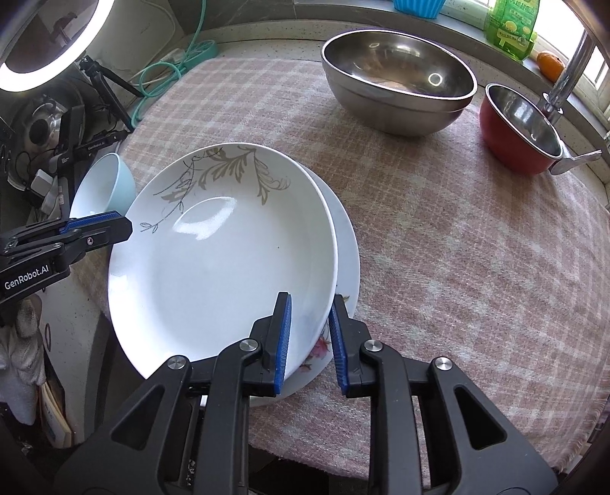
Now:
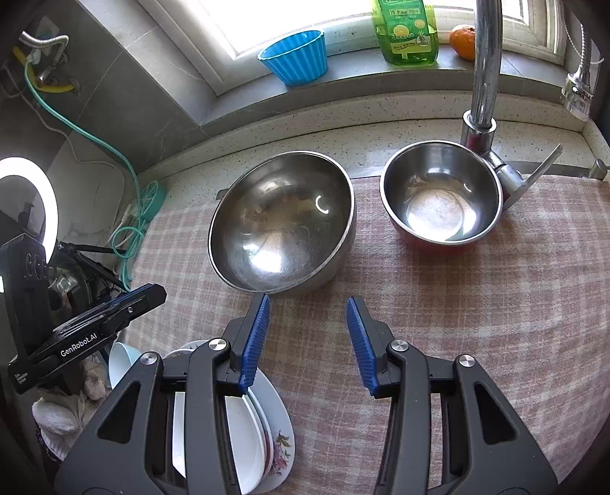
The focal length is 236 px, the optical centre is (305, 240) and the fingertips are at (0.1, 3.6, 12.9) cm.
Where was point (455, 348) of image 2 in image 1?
[516, 249]
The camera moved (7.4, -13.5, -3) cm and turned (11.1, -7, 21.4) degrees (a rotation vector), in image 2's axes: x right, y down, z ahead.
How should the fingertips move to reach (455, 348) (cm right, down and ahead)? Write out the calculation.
Same point in image 1: (516, 249)
Lens distortion: too large to triangulate
Depth by eye ~ 16.1 cm
Right of the camera ~ 13.1 cm
Down from the camera ~ 9.5 cm
Offset = (right, down, depth) - fingertips = (13.1, 9.5, 16.1) - (0.1, 3.6, 12.9) = (13.0, 5.9, 3.2) cm
Between the fingers? no
